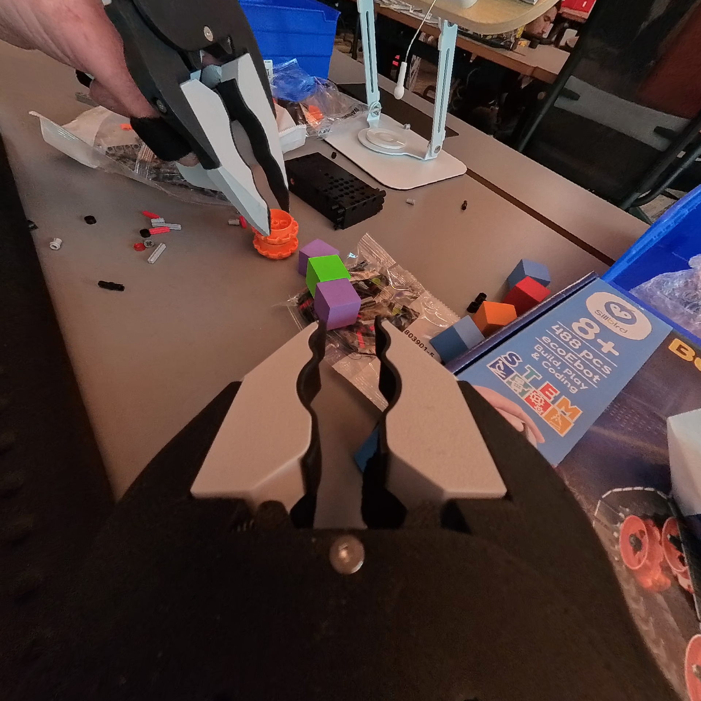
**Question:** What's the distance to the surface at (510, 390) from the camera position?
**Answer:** 15.6 cm.

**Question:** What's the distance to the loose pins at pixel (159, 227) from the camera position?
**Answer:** 26.7 cm.

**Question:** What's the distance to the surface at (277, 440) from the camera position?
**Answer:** 7.4 cm.

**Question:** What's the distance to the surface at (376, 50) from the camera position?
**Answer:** 208.5 cm.

